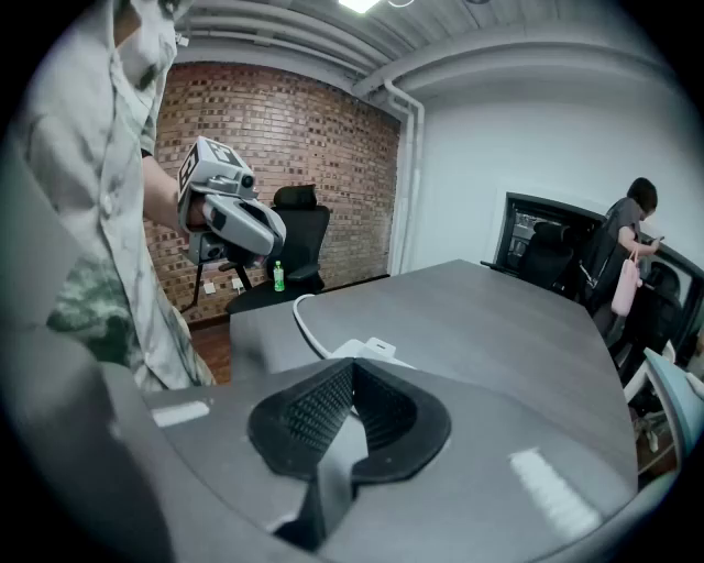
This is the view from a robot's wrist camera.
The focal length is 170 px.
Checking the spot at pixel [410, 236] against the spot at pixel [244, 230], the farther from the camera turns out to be the spot at pixel [410, 236].
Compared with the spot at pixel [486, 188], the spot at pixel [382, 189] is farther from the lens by 61.9 centimeters.
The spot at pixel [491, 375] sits 18.3 centimeters from the camera.
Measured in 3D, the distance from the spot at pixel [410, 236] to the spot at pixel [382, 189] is 61.6 centimeters.
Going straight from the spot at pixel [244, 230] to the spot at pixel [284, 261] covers 94.2 centimeters.
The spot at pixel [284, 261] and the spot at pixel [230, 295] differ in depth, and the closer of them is the spot at pixel [284, 261].
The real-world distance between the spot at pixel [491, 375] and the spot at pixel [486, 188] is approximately 157.1 centimeters.
